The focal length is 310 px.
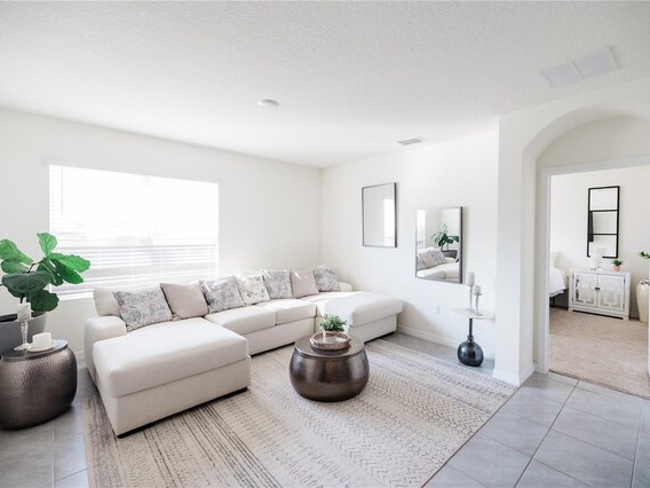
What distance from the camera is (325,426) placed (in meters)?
2.29

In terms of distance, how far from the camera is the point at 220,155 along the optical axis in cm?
450

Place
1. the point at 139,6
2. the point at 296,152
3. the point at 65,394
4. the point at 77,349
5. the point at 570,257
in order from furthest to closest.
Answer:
1. the point at 570,257
2. the point at 296,152
3. the point at 77,349
4. the point at 65,394
5. the point at 139,6

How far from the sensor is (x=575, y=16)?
5.24ft

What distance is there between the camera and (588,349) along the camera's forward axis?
357cm

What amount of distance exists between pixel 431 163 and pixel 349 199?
1.54 meters

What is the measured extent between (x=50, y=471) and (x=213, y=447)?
0.90 metres

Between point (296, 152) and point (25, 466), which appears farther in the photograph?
point (296, 152)

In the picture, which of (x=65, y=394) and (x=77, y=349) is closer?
(x=65, y=394)

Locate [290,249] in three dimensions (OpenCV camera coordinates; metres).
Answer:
(-0.58, 0.09, 5.29)

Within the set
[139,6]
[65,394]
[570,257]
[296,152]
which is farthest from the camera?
[570,257]

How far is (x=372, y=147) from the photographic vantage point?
420 cm

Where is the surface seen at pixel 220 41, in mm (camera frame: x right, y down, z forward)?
(-631, -1226, 1922)

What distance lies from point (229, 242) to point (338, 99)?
8.89 ft

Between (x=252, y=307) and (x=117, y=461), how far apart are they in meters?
1.98

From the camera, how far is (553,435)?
2116 millimetres

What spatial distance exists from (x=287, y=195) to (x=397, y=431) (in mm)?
3894

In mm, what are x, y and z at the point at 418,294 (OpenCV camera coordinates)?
(1282, 696, 4215)

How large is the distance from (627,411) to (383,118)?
3.23 metres

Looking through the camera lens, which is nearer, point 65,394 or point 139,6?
point 139,6

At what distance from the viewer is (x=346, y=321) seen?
3.73 meters

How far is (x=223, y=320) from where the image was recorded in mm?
3382

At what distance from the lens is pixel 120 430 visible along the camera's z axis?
2192mm
